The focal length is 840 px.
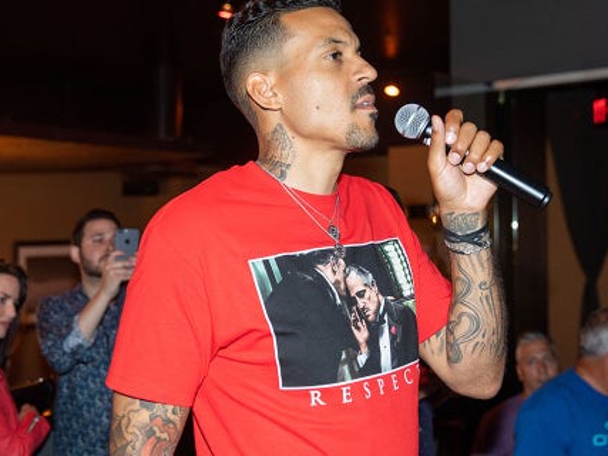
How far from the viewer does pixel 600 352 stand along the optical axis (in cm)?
313

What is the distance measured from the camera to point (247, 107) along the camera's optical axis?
1.44 meters

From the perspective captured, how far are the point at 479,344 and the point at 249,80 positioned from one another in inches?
23.0

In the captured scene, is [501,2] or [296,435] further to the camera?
[501,2]

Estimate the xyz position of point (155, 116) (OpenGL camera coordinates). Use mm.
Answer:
(-1122, 847, -6368)

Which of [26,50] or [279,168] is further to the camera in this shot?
[26,50]

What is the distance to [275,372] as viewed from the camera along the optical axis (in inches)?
47.5

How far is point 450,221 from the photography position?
1415 millimetres

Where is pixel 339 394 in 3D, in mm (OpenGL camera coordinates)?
(52, -241, -1222)

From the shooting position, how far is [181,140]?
6377 mm

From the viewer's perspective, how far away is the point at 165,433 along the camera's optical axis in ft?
3.88

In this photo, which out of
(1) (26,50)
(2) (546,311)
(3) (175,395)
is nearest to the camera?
(3) (175,395)

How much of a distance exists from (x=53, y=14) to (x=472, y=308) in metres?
4.82

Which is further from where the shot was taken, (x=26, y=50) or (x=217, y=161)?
(x=217, y=161)

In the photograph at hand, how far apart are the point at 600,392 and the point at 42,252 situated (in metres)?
6.43

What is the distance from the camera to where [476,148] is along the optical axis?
130 cm

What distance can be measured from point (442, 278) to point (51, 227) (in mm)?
7597

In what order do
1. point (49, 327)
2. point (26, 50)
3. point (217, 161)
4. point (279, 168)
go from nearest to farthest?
point (279, 168)
point (49, 327)
point (26, 50)
point (217, 161)

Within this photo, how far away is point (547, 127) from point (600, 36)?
96 cm

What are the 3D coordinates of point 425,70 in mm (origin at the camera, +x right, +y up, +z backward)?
(1039, 1350, -7229)

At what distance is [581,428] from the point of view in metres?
2.95

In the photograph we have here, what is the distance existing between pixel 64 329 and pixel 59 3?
115 inches

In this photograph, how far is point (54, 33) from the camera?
609 cm
